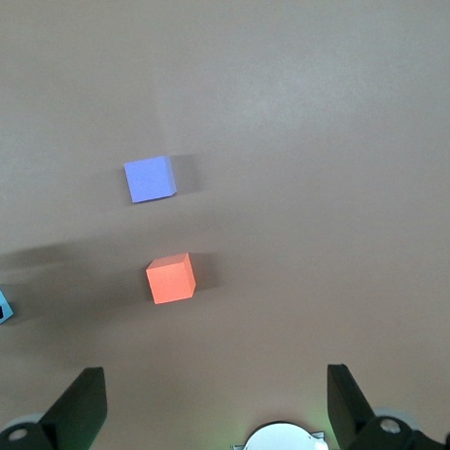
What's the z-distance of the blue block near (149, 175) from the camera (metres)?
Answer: Around 0.561 m.
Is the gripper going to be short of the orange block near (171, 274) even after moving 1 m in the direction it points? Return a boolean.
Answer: False
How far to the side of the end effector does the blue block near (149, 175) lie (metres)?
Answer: 0.123 m left to line up with the blue block near (149, 175).
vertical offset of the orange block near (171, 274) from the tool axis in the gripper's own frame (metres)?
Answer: The gripper's vertical error to the orange block near (171, 274), expressed in its own frame, is 0.054 m down.
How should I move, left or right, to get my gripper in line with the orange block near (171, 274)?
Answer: That's left.
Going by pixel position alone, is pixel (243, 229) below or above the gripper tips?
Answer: Pixel (243, 229) appears above the gripper tips in the image.
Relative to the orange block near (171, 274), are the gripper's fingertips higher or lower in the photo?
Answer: In the photo, the gripper's fingertips appear lower than the orange block near (171, 274).
